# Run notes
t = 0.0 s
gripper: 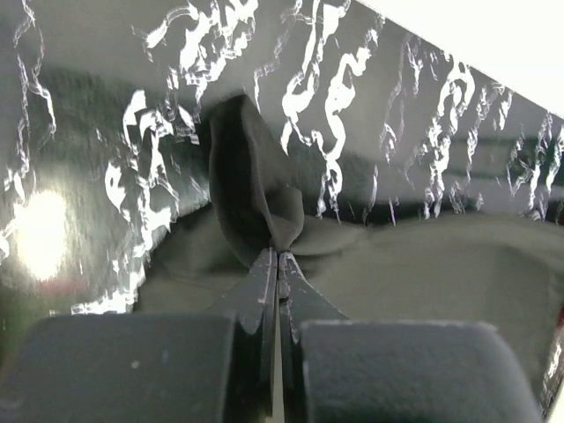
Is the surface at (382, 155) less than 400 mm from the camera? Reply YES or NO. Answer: YES
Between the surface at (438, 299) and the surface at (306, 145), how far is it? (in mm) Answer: 262
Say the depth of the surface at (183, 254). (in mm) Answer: 264
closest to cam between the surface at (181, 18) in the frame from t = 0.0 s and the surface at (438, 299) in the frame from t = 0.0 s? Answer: surface at (181, 18) in the frame from t = 0.0 s
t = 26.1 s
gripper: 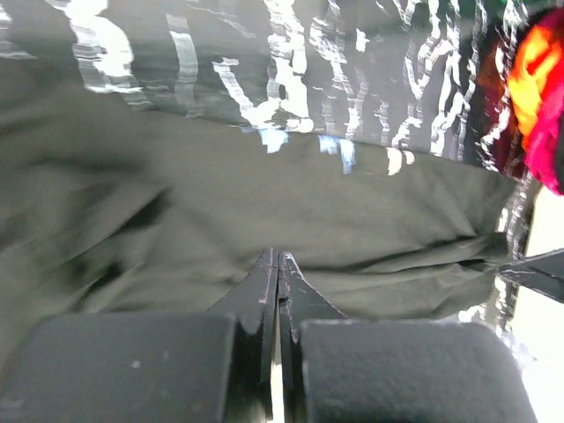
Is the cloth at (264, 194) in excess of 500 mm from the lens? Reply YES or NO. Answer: NO
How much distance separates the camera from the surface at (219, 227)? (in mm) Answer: 267
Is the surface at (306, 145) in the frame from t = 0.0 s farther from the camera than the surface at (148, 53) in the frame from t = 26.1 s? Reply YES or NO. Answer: YES
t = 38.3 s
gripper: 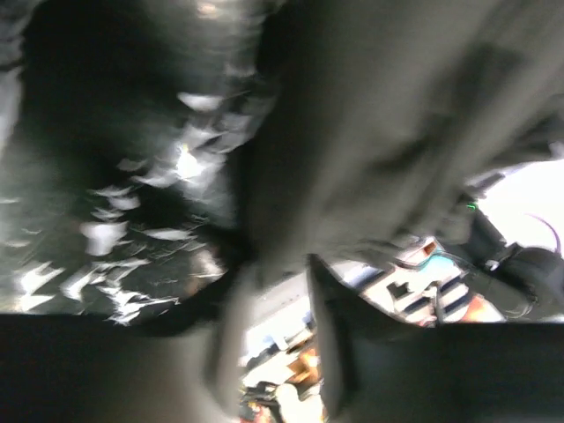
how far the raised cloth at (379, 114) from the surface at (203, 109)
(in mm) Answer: 47
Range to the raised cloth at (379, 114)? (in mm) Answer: 88
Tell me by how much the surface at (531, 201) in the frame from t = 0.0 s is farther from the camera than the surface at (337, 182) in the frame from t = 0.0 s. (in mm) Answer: 128
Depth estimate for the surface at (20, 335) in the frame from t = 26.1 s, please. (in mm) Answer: 214
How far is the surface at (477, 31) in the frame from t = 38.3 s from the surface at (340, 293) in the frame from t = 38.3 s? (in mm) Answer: 75
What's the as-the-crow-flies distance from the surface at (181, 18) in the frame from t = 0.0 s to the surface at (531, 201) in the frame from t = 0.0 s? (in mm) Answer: 459
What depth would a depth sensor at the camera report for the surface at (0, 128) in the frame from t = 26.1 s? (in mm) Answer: 185
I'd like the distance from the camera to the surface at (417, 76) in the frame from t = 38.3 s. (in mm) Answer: 84
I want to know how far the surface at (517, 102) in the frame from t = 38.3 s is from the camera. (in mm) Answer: 113
